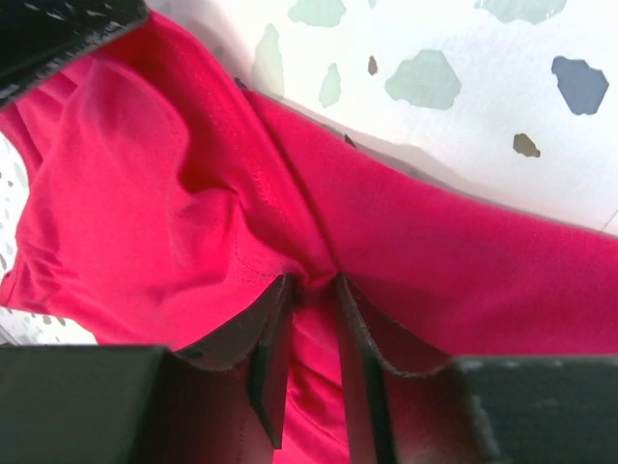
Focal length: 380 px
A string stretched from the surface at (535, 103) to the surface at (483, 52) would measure 19 mm.
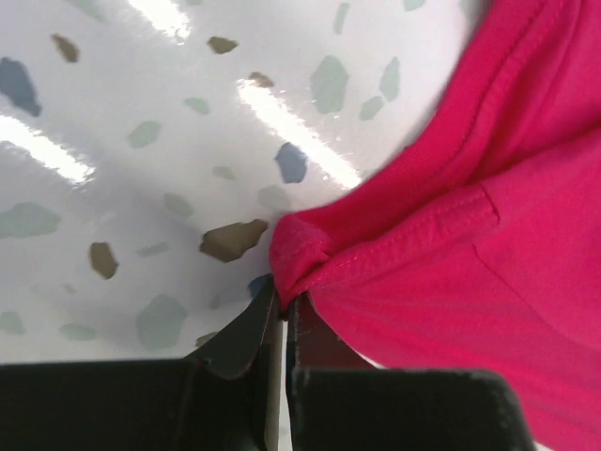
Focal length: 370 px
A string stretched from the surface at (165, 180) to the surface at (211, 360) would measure 74 mm.
